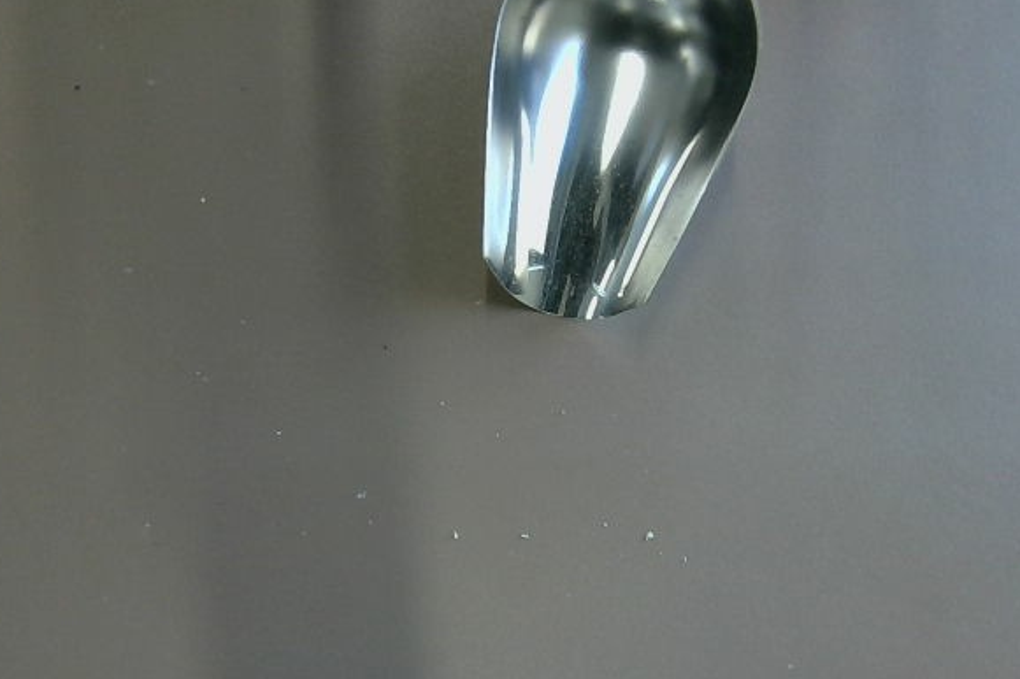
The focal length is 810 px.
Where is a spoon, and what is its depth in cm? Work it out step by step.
Position in the image: (622, 76)
Edges: (486, 141), (721, 151)
Size in pixels = sqrt((721 - 486)**2 + (151 - 141)**2) = 235 px
Physical size ~ 9.4 cm
Distance = focal length * physical size / size in pixels = 810 * 9.4 / 235 = 32.4 cm
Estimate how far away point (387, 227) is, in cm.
34.2
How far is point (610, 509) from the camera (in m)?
0.34
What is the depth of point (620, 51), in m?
0.31
